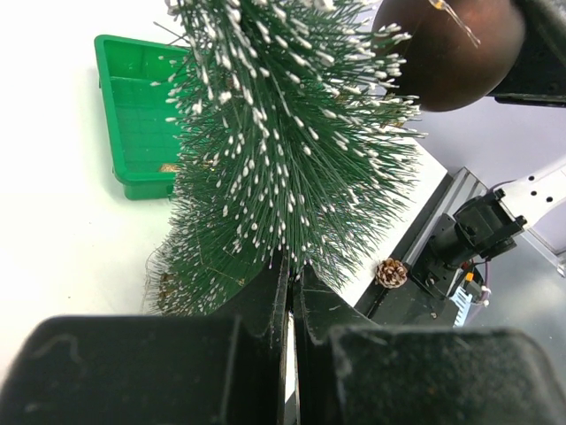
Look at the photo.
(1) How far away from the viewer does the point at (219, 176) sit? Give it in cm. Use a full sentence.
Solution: The camera is separated from the point at (219, 176) by 13.3 cm.
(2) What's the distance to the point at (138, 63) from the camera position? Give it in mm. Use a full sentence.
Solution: Looking through the camera, the point at (138, 63) is about 505 mm away.
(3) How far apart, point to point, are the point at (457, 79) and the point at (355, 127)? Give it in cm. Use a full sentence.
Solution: A string stretched from the point at (457, 79) to the point at (355, 127) would measure 3.7 cm.
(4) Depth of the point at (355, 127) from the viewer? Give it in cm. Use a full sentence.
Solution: The distance from the camera to the point at (355, 127) is 11.0 cm.
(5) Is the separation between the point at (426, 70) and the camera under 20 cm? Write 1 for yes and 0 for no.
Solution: 1
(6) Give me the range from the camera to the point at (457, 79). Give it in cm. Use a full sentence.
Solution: The distance from the camera to the point at (457, 79) is 11.1 cm.
